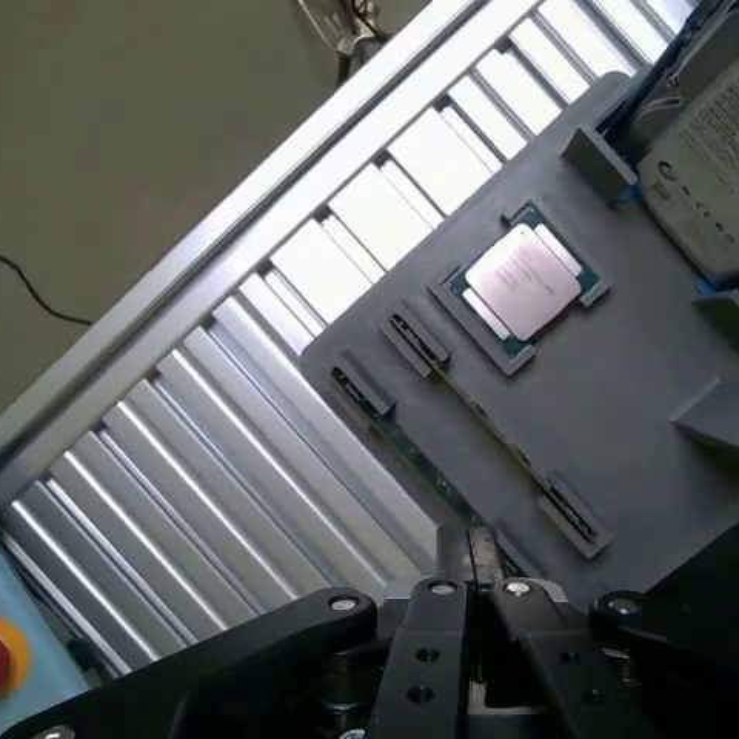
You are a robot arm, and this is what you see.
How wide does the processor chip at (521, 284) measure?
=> 1.9 in
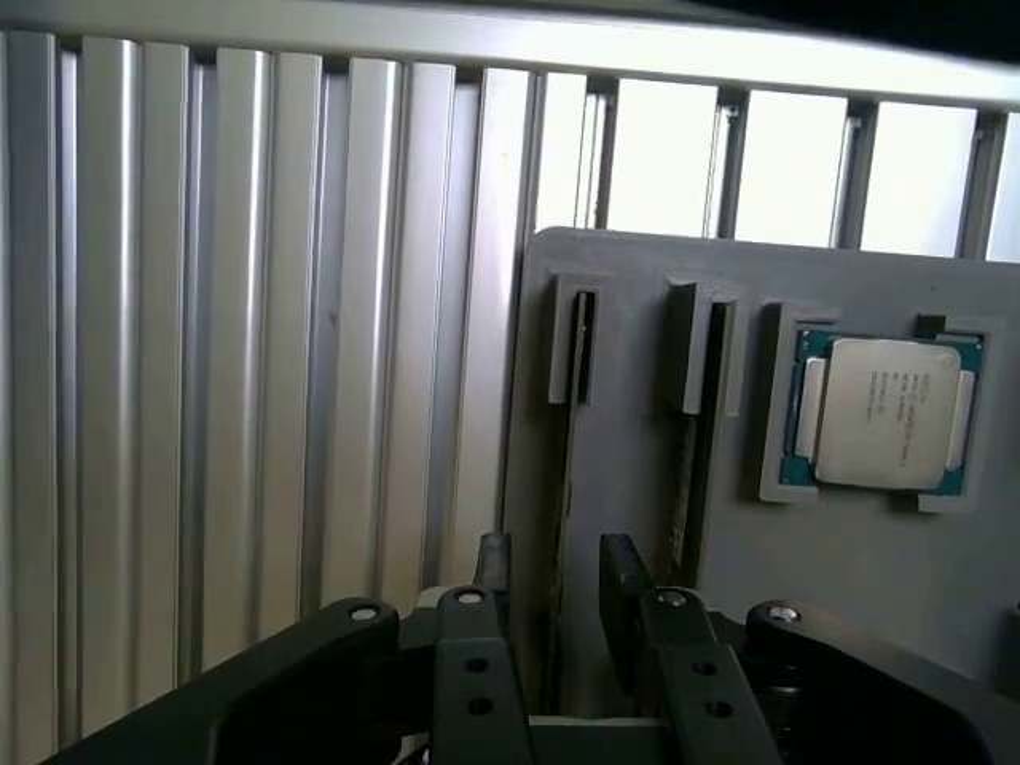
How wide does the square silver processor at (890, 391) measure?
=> 1.5 in
